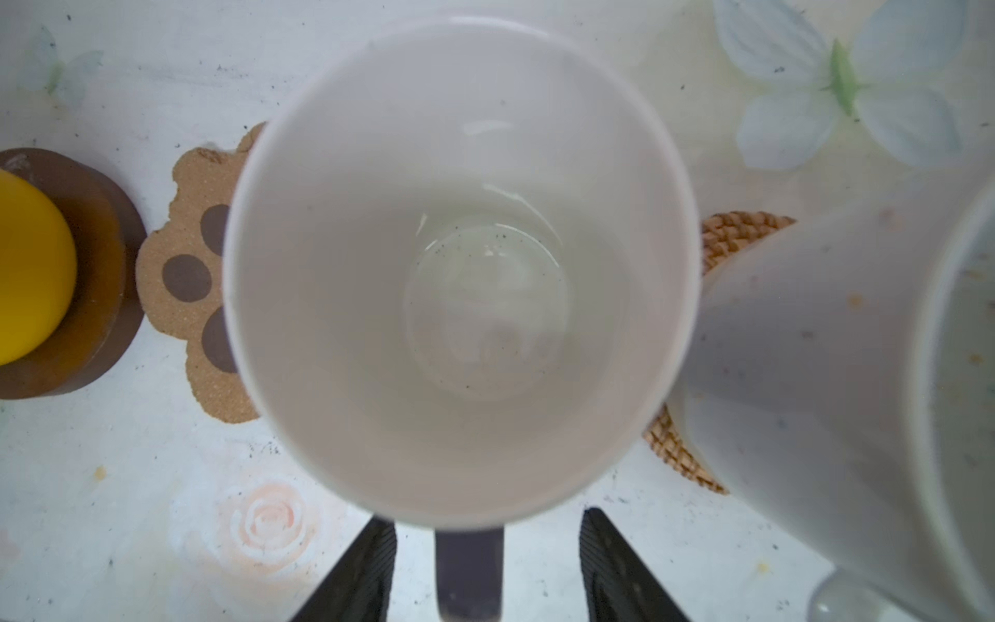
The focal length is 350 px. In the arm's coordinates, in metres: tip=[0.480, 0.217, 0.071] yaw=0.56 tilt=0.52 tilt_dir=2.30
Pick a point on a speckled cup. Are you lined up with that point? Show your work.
Speckled cup: at (835, 377)
Spot straight below the gripper: (483, 529)
Error right in the image ≈ 0.062 m
Error up in the image ≈ 0.040 m
Image right, in the arm's axes = (cos(yaw), sin(yaw)) = (cos(0.56), sin(0.56)) = (0.847, 0.531)
Image up, in the arm's axes = (-sin(yaw), cos(yaw)) = (-0.531, 0.847)
Move = error right · image right + error up · image up = 0.062 · (0.847, 0.531) + 0.040 · (-0.531, 0.847) = (0.031, 0.067) m
Goal = tip + move = (0.480, 0.217) + (0.031, 0.067) = (0.511, 0.284) m
Distance to move = √(0.031² + 0.067²) = 0.074 m
Lined up (within 0.02 m)? 0.074 ≥ 0.02, so no
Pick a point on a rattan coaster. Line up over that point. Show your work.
Rattan coaster: at (742, 231)
Spot straight below the gripper: (483, 529)
Error right in the image ≈ 0.103 m
Error up in the image ≈ 0.089 m
Image right, in the arm's axes = (cos(yaw), sin(yaw)) = (cos(0.56), sin(0.56)) = (0.847, 0.531)
Image up, in the arm's axes = (-sin(yaw), cos(yaw)) = (-0.531, 0.847)
Move = error right · image right + error up · image up = 0.103 · (0.847, 0.531) + 0.089 · (-0.531, 0.847) = (0.040, 0.130) m
Goal = tip + move = (0.480, 0.217) + (0.040, 0.130) = (0.520, 0.347) m
Distance to move = √(0.040² + 0.130²) = 0.136 m
Lined up to begin with (within 0.02 m)? 0.136 ≥ 0.02, so no
